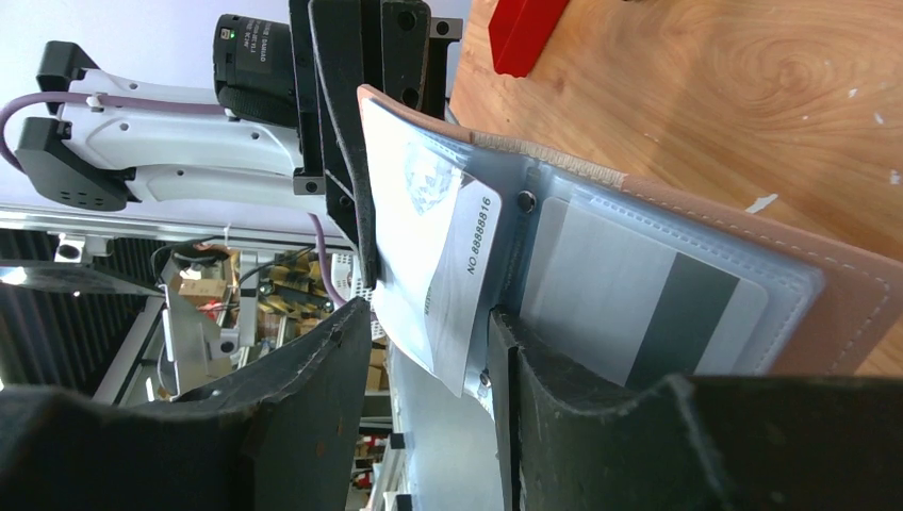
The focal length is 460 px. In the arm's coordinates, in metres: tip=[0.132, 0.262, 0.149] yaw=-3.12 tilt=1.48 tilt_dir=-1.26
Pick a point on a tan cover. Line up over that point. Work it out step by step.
Tan cover: pixel (857, 308)
Spot straight below the gripper: (435, 308)
Gap right in the picture: about 0.089 m
Gap up in the picture: about -0.019 m
Picture right, in the arm's axes = (cos(yaw), sin(yaw)) = (cos(-3.12), sin(-3.12)) = (-1.000, -0.022)
Picture up, in the arm's axes = (-sin(yaw), cos(yaw)) = (0.022, -1.000)
Move = gap right * picture right + gap up * picture up = 0.089 * (-1.000, -0.022) + (-0.019) * (0.022, -1.000) = (-0.089, 0.017) m
New position = tip + move = (0.132, 0.262) + (-0.089, 0.017) = (0.043, 0.279) m
Length of the move = sqrt((-0.089)^2 + 0.017^2) = 0.091 m
Already lined up (within 0.02 m)? 0.091 >= 0.02, so no
